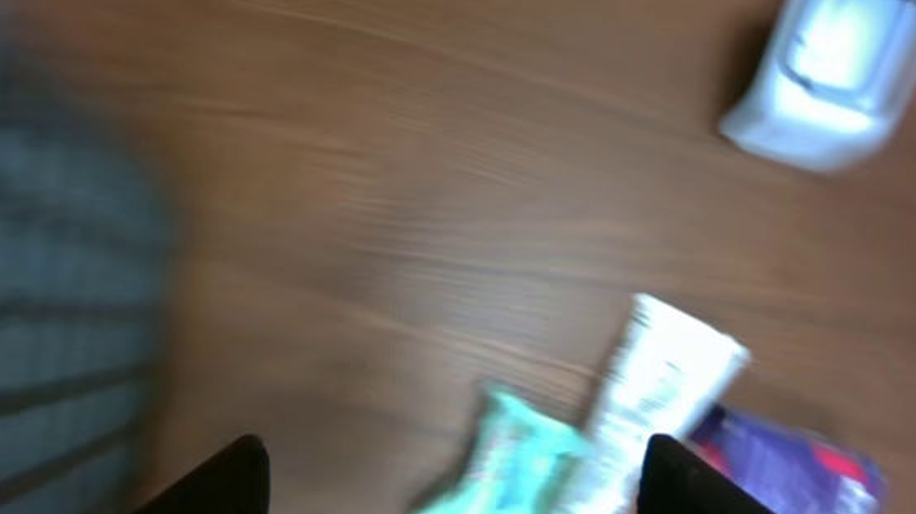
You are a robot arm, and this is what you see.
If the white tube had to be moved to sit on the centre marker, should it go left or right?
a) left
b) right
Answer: a) left
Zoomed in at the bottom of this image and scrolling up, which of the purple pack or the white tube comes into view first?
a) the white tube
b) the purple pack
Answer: b) the purple pack
